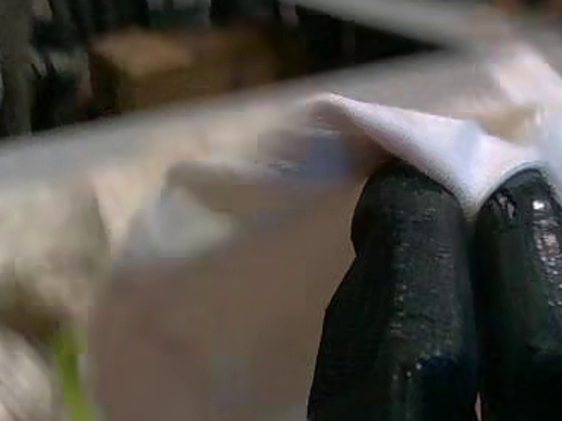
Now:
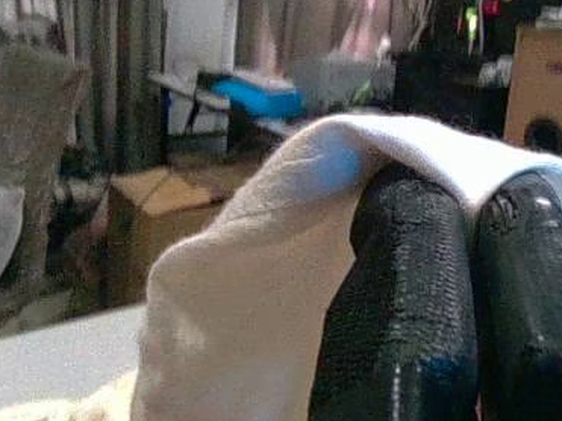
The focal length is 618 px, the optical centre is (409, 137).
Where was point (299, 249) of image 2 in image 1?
moved
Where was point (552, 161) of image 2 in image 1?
on the gripper
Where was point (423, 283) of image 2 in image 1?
on the gripper
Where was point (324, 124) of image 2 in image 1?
moved
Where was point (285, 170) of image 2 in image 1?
moved
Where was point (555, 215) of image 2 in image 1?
on the gripper
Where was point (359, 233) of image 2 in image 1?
on the gripper
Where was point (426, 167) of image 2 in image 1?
moved
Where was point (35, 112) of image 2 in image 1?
out of view
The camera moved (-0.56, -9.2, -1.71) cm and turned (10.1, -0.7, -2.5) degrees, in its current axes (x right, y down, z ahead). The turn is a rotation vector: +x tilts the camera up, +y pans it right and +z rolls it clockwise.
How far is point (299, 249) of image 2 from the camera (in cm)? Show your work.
In image 1: it moved, so can't triangulate
Depth ≈ 10.7 cm
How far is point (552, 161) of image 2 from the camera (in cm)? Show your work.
In image 1: it moves with the camera, so can't triangulate
Depth ≈ 9.2 cm
